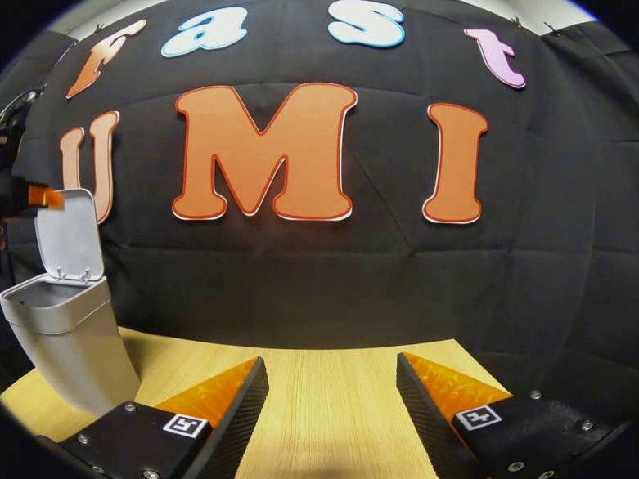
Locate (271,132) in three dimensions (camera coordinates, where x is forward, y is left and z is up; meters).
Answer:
(0.469, 0.095, 0.237)

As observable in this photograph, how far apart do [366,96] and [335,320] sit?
0.581m

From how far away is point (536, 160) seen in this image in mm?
515

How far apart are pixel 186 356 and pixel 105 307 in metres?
0.337

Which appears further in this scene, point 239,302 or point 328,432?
point 239,302

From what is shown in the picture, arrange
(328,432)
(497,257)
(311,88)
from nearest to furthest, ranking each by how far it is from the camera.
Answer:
1. (328,432)
2. (311,88)
3. (497,257)

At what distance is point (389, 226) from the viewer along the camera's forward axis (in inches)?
21.43

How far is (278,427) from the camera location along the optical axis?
372mm

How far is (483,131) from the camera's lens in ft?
1.606

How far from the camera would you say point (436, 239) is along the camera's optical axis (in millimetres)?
559

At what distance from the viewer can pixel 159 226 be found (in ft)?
1.698

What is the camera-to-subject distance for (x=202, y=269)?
0.553 meters

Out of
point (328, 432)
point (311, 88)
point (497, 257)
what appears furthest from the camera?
point (497, 257)

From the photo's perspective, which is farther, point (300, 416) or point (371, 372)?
point (371, 372)

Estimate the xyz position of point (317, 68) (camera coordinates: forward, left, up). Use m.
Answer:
(0.443, 0.006, 0.410)

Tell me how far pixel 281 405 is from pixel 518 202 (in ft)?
2.615

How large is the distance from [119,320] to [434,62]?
116.6 centimetres

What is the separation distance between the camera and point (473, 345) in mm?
670

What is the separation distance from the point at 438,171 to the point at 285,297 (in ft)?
1.544

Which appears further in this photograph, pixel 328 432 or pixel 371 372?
pixel 371 372

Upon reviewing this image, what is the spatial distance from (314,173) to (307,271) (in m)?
0.236

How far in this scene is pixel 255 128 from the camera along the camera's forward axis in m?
0.465

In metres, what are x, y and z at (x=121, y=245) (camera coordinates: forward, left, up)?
(0.522, 0.497, -0.015)
